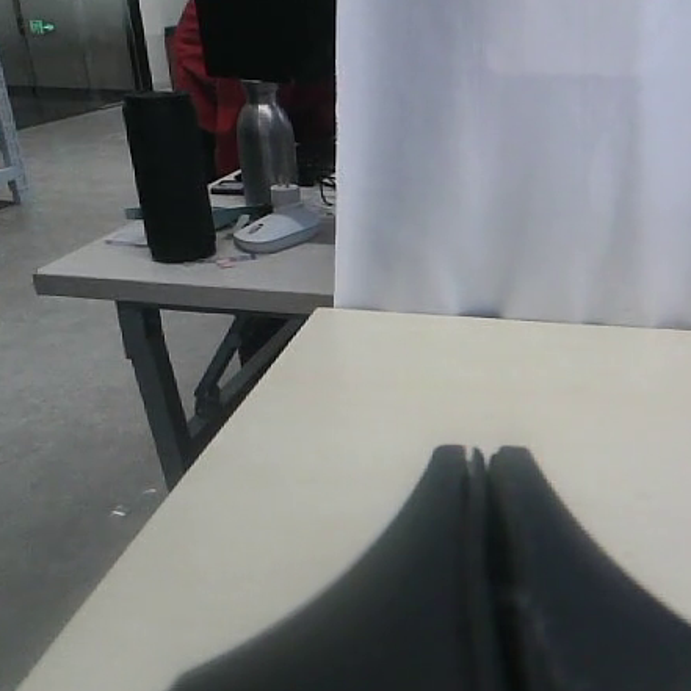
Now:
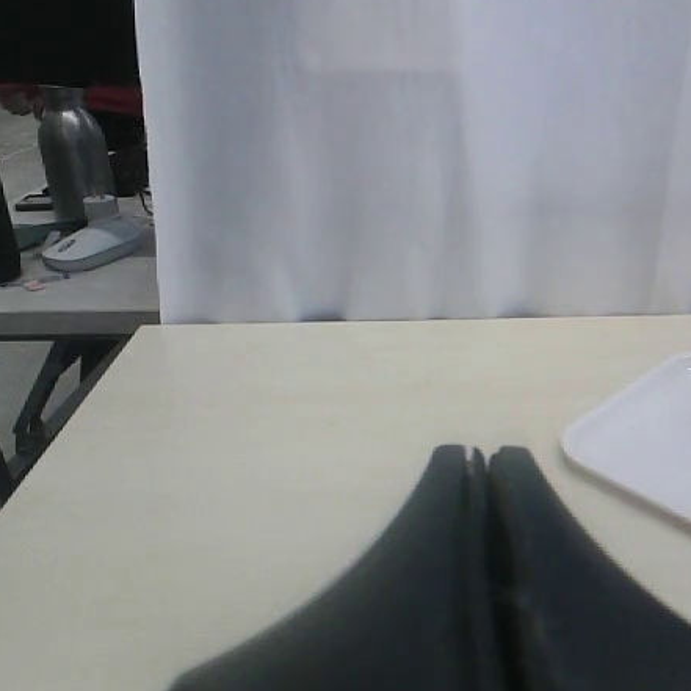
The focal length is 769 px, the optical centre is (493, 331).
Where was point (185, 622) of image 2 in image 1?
hidden
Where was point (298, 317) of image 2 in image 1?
[459, 311]
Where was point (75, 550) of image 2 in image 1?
[253, 511]
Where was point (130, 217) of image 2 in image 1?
[310, 205]
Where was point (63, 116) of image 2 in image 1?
[259, 109]
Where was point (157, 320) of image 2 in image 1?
[331, 303]
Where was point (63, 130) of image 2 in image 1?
[258, 122]
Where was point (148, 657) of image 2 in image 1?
hidden
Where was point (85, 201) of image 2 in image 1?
[272, 188]
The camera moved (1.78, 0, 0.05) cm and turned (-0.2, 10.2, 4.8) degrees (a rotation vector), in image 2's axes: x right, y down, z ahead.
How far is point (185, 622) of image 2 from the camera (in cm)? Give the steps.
In image 1: hidden, so can't triangulate
Depth ≈ 39.1 cm
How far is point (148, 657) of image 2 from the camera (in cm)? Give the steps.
In image 1: hidden, so can't triangulate
Depth ≈ 37.1 cm
